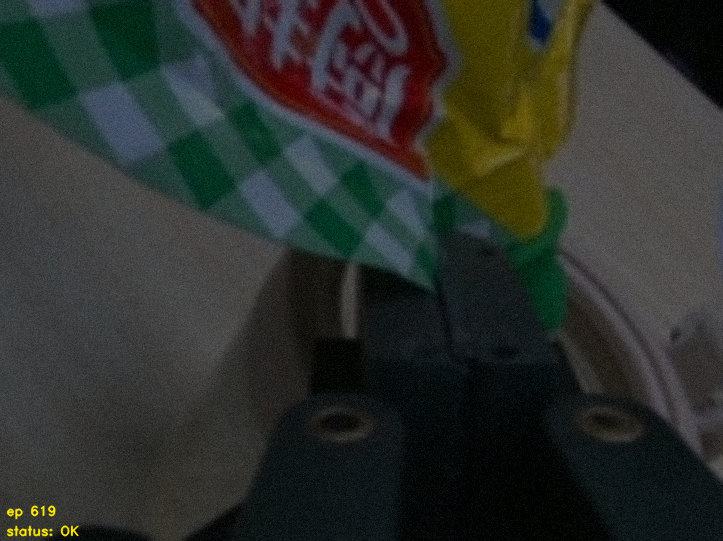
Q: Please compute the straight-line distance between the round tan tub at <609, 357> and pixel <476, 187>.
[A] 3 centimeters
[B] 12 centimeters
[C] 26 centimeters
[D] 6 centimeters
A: D
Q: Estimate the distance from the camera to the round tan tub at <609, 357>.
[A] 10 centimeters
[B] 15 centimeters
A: B
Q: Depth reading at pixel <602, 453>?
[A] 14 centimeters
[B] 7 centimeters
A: B
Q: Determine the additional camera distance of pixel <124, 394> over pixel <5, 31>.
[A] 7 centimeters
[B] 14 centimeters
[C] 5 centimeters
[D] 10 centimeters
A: B
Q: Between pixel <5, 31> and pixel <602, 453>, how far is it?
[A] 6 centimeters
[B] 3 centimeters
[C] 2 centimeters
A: A
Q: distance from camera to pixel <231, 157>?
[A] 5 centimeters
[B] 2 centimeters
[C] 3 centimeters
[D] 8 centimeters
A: D
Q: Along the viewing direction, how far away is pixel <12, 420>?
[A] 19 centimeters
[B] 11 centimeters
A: A
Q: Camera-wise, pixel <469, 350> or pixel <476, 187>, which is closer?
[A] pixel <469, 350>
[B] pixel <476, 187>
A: A
